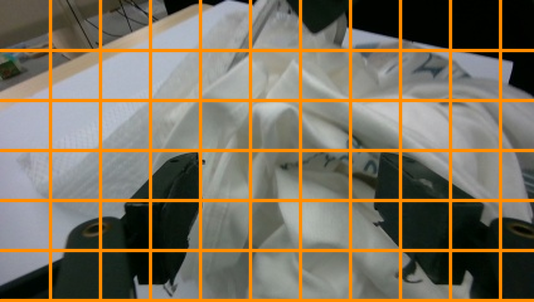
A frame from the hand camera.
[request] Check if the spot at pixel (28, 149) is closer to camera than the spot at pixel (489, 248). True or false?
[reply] false
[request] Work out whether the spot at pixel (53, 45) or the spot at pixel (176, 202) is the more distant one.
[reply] spot at pixel (53, 45)
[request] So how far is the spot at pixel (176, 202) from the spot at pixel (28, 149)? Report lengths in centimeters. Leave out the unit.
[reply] 31.6
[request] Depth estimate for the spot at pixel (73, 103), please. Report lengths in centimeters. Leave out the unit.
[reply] 34.2
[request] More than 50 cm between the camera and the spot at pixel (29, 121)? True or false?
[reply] false
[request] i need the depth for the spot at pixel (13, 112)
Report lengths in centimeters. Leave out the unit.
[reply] 33.3
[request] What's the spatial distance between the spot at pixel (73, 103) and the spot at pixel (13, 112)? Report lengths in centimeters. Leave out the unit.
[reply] 7.0
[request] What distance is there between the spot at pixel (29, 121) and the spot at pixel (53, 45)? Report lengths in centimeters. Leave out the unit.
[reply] 171.0
